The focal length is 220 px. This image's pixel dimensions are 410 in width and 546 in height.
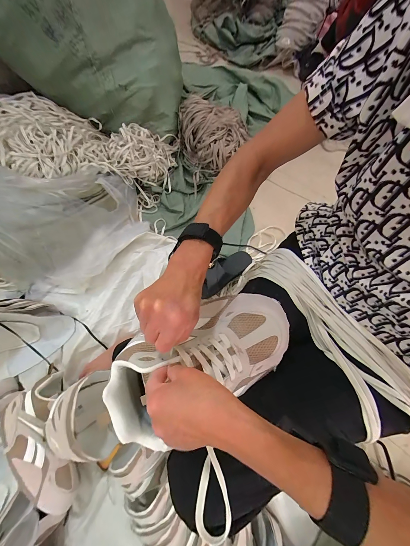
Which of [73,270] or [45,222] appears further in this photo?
[73,270]

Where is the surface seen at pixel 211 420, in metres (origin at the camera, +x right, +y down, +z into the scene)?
(0.005, 0.121, 0.179)

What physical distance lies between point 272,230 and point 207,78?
2.867 ft

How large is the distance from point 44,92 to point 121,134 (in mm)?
299

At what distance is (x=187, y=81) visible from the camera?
106.5 centimetres

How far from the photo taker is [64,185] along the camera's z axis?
0.603m

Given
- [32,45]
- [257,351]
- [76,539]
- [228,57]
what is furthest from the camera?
[228,57]

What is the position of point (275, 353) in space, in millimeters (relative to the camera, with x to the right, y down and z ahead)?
(100, 114, 311)

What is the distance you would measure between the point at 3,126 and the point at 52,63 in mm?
241

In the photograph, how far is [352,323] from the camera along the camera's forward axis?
0.325 metres

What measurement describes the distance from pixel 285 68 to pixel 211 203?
1.274 metres

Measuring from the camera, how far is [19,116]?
0.697 metres

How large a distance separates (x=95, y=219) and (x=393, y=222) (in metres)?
0.723

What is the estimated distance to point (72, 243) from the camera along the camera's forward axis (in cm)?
65.7

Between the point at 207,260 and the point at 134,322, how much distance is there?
0.484 m

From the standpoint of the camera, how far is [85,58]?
25.05 inches

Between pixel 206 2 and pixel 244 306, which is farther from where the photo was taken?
pixel 206 2

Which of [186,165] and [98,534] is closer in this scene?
[98,534]

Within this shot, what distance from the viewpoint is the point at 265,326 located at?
30.6cm

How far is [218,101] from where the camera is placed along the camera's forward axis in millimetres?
972

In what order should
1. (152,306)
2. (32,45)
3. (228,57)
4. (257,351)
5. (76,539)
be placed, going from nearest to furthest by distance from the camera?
(152,306) < (257,351) < (76,539) < (32,45) < (228,57)

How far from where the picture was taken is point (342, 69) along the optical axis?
0.666 ft

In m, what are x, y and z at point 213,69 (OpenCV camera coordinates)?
(0.044, -1.032, 1.112)
